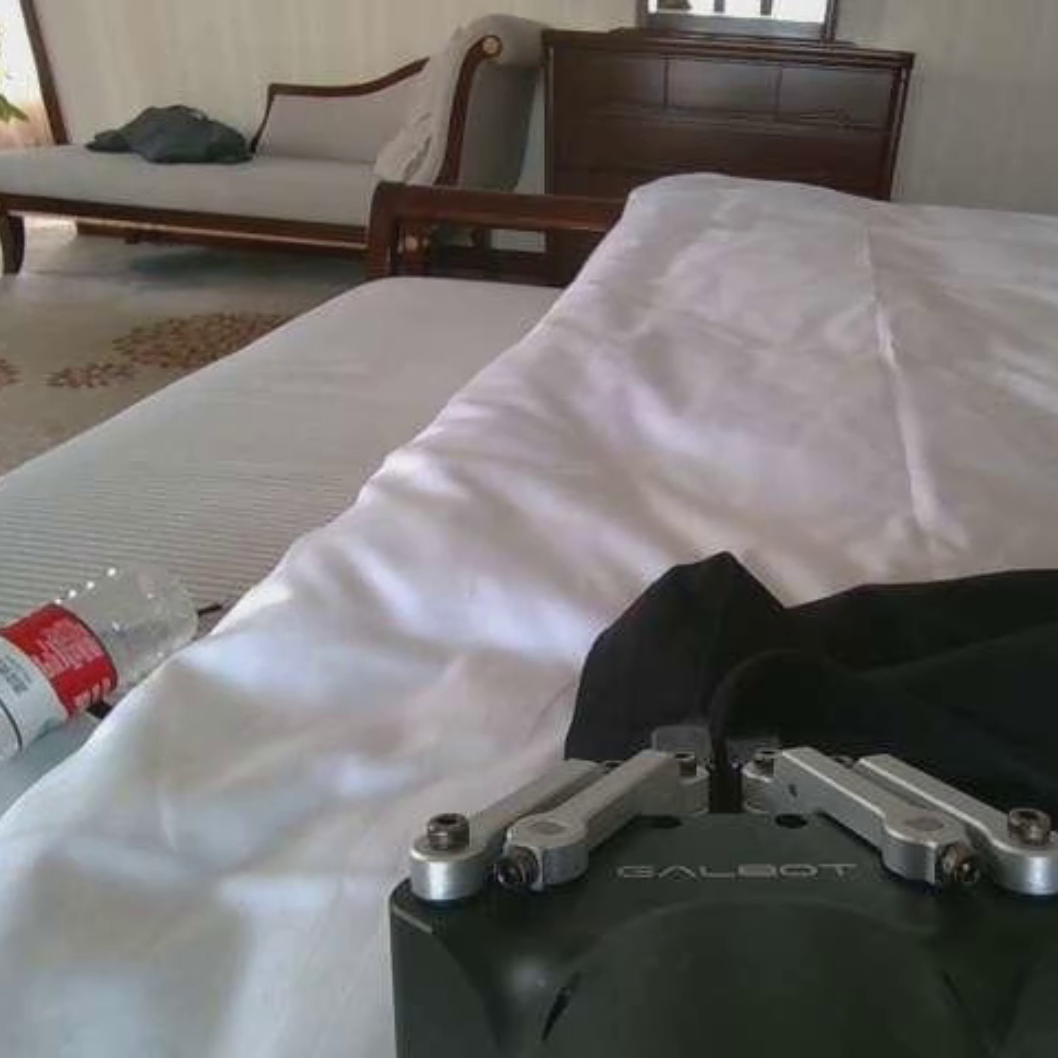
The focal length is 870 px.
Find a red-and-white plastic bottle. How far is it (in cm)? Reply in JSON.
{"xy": [25, 677], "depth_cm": 46.9}
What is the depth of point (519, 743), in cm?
27.8
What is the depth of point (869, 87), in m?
2.684
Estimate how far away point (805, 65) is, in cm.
267.9
